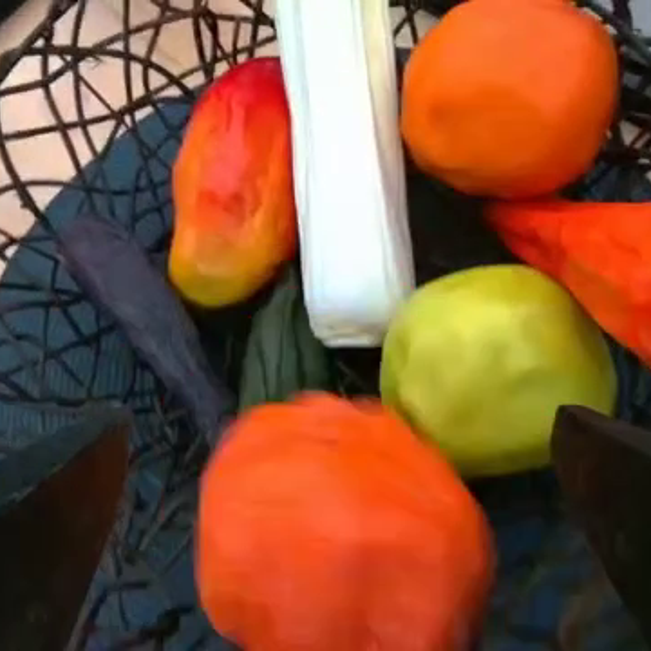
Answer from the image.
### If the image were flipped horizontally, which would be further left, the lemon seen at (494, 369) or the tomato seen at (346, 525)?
the lemon

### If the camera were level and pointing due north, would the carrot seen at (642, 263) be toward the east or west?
east

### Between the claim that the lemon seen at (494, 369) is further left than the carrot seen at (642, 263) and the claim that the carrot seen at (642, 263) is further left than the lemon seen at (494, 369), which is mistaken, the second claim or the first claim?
the second claim

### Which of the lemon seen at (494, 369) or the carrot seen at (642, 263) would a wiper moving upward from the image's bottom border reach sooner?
the lemon

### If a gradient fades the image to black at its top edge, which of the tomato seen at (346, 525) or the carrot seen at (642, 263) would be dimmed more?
the carrot

